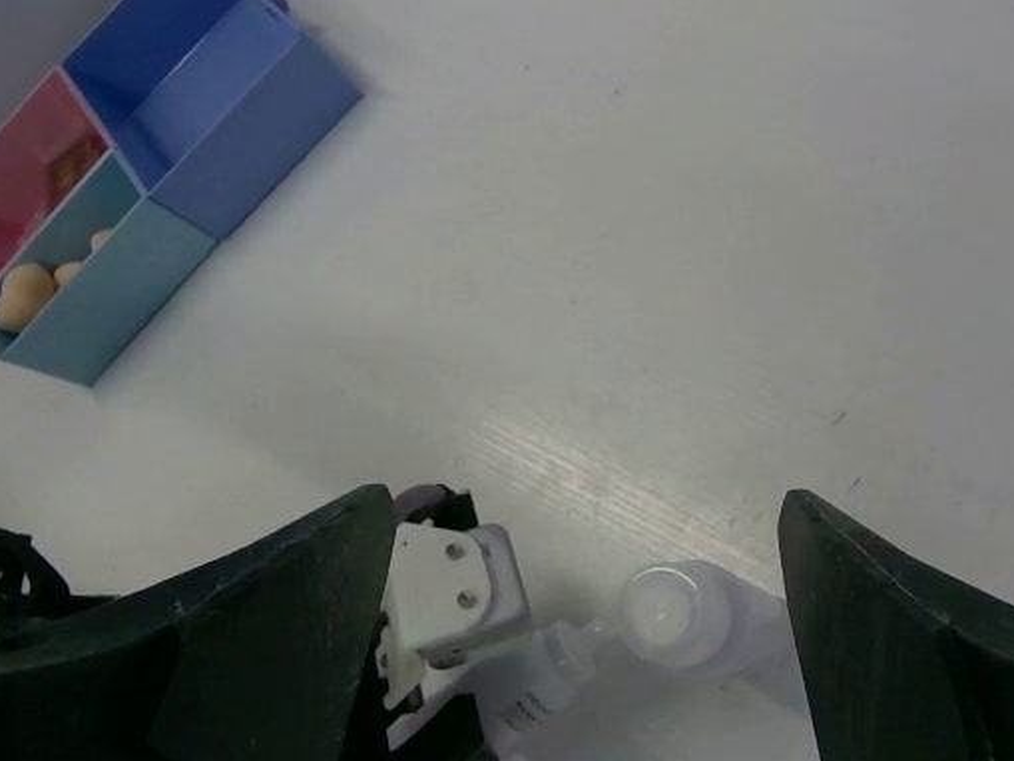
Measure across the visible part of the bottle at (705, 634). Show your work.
True size ≈ 4.0 cm
Edge pixels: (705, 562), (705, 676)
Size in the image = 676 - 562 = 114 px
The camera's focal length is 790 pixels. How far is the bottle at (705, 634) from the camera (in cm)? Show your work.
Distance = focal length · true size / size in the image = 790 · 4.0 / 114 = 27.7 cm
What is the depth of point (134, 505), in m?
0.580
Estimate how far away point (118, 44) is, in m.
0.684
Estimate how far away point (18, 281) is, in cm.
59.7
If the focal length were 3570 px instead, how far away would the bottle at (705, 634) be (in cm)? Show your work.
Distance = focal length · true size / size in the image = 3570 · 4.0 / 114 = 125.3 cm
